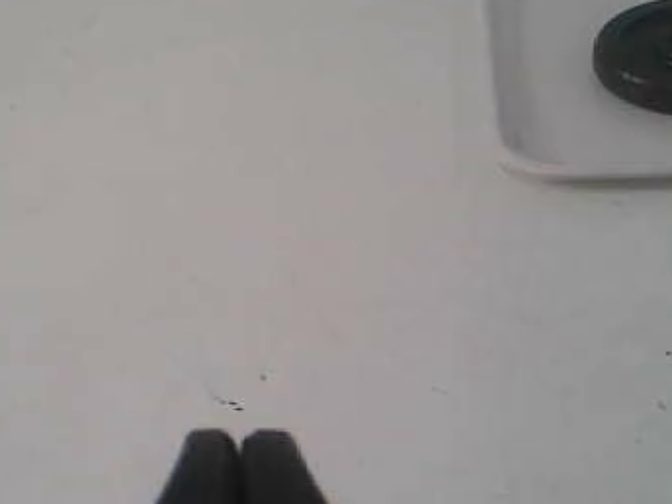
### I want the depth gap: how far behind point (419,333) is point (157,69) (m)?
0.189

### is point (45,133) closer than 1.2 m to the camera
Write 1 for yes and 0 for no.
1

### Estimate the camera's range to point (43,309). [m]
0.371

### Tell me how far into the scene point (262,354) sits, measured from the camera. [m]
0.342

